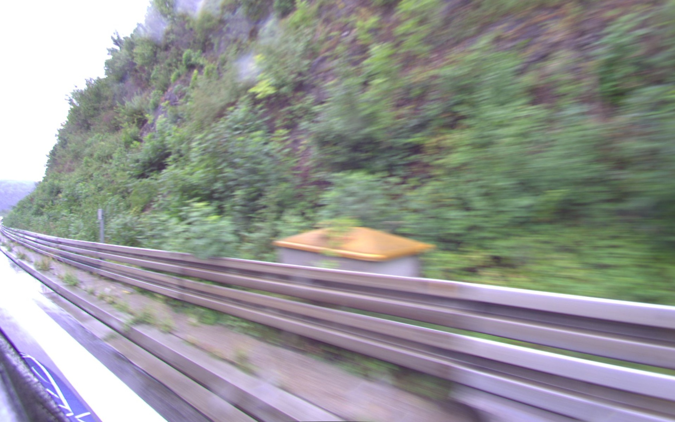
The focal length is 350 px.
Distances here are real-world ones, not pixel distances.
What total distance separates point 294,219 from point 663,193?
212 inches

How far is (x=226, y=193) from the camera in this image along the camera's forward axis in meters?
8.89

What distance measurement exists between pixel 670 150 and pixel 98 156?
31.9 meters

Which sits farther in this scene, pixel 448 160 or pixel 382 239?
pixel 448 160

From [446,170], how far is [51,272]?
9.33 meters

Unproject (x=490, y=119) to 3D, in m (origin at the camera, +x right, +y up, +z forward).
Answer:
(2.70, 1.50, 6.01)

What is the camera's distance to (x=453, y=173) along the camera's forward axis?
5.95m

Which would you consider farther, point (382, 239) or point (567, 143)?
point (567, 143)

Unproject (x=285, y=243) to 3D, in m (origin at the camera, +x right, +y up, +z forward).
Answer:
(-0.69, -0.48, 5.25)

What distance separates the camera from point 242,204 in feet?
24.1

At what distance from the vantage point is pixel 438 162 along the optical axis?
6384 millimetres

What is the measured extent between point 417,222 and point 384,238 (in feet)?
3.77

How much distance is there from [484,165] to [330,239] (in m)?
3.58

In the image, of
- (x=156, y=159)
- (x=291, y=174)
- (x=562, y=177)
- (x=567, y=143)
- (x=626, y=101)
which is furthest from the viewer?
(x=156, y=159)

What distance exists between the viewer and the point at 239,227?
7502 mm

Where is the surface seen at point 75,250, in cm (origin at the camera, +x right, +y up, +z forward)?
(-645, -99, 880)

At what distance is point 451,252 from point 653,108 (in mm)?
3245

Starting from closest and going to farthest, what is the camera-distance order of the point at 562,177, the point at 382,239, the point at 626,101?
the point at 382,239 < the point at 562,177 < the point at 626,101

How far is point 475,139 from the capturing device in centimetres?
611

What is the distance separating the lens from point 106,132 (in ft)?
101

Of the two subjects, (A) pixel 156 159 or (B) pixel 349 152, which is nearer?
(B) pixel 349 152

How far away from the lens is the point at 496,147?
6150mm

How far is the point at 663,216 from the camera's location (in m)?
4.19
